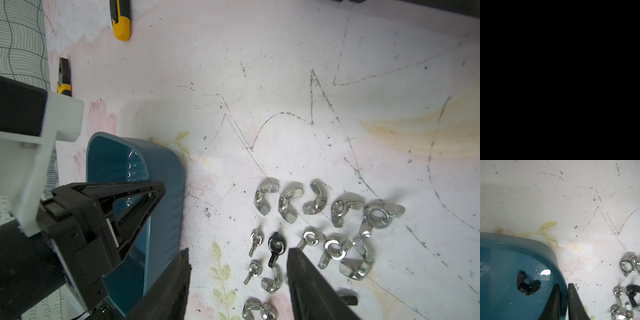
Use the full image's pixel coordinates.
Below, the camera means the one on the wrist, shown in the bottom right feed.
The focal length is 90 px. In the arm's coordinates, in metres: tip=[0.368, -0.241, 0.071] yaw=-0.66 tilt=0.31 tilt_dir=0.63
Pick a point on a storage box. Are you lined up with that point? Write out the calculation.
Storage box: at (493, 270)
Spot straight below the gripper: (564, 289)
Error right in the picture ≈ -0.107 m
Error up in the picture ≈ -0.004 m
Picture right, in the arm's axes = (cos(yaw), sin(yaw)) = (cos(-0.66), sin(-0.66)) = (0.790, -0.613)
Picture up, in the arm's axes = (-sin(yaw), cos(yaw)) = (0.613, 0.790)
Move = error right · picture right + error up · picture up = -0.107 · (0.790, -0.613) + (-0.004) · (0.613, 0.790) = (-0.087, 0.062) m
Goal = tip + move = (0.368, -0.241) + (-0.087, 0.062) = (0.281, -0.179) m
Length of the move = √((-0.087)² + 0.062²) = 0.107 m
Lined up (within 0.02 m)? 0.107 ≥ 0.02, so no
